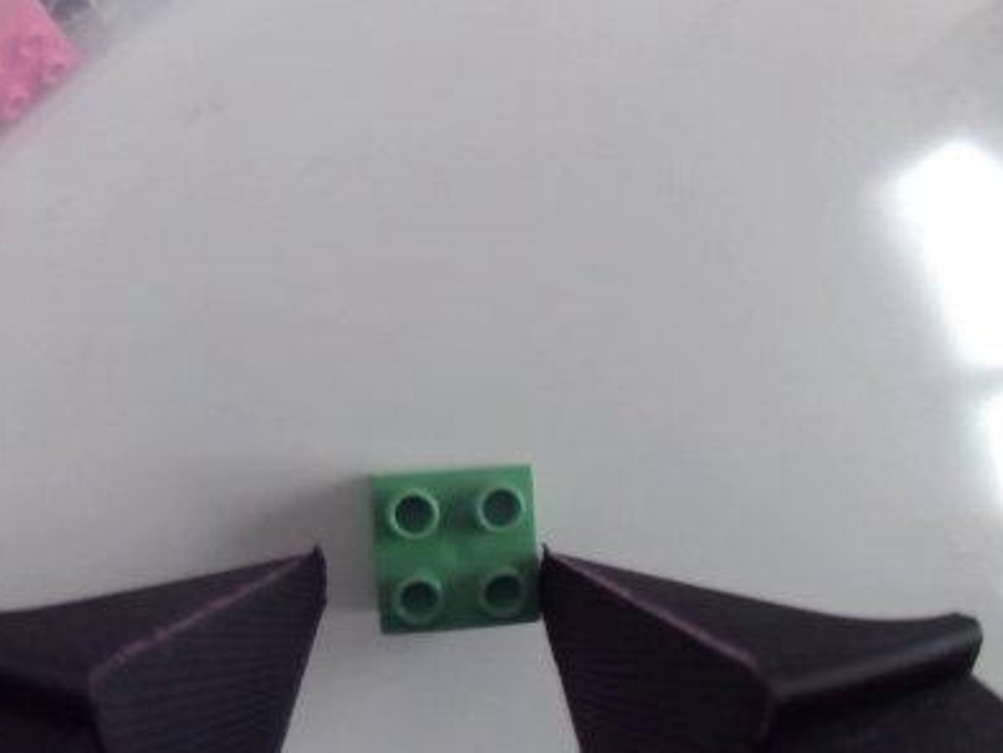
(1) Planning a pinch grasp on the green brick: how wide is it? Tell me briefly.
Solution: Roughly 2.9 cm.
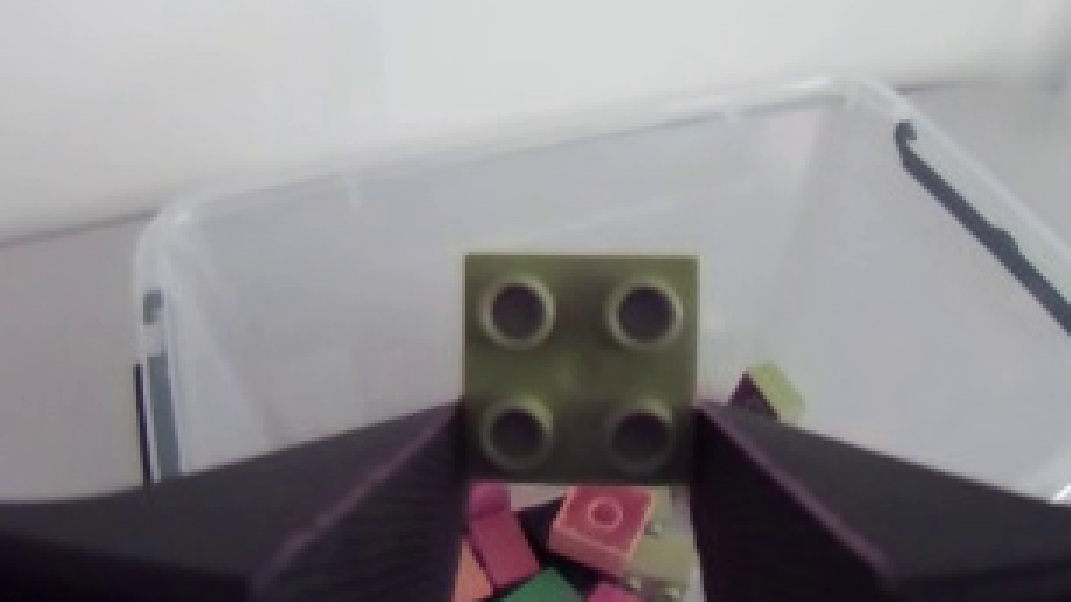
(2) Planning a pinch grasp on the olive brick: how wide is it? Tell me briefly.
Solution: Roughly 3.0 cm.
